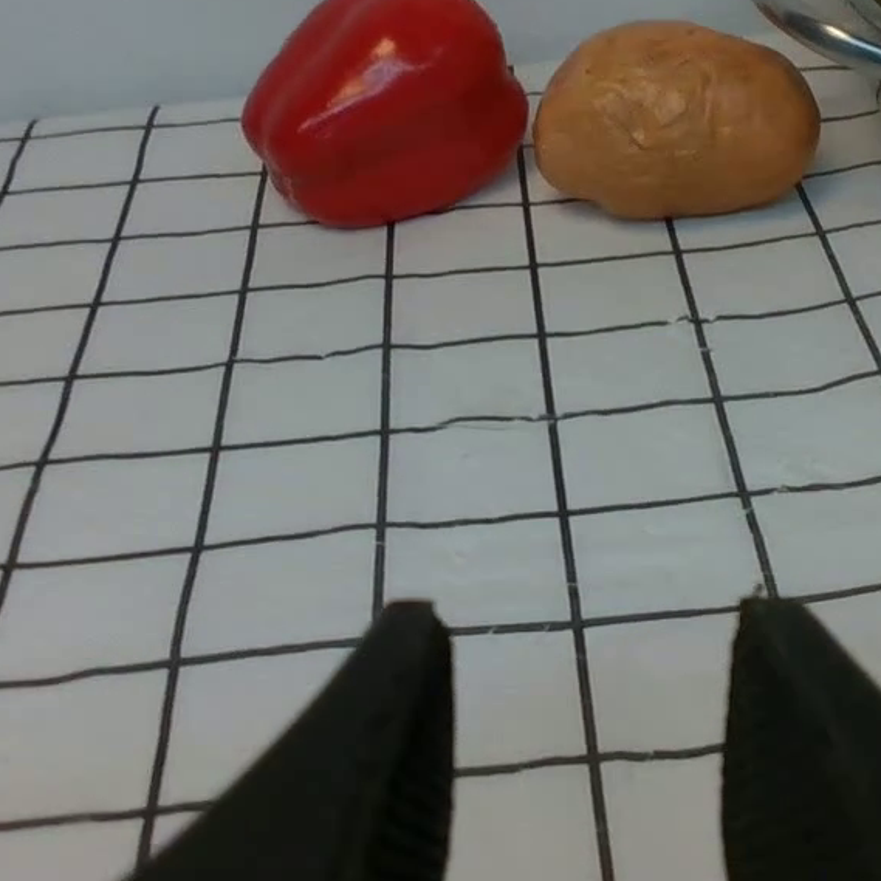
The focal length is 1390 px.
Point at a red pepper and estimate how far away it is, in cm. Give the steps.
Location: (386, 106)
Opposite edges: (269, 172), (498, 36)
Apparent span = √((498 - 269)² + (172 - 36)²) = 266 px
Physical span ≈ 8.9 cm
Depth = focal length × physical span / apparent span = 1390 × 8.9 / 266 = 46.5 cm
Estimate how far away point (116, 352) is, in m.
0.431
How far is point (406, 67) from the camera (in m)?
0.448
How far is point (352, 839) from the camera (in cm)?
8.0
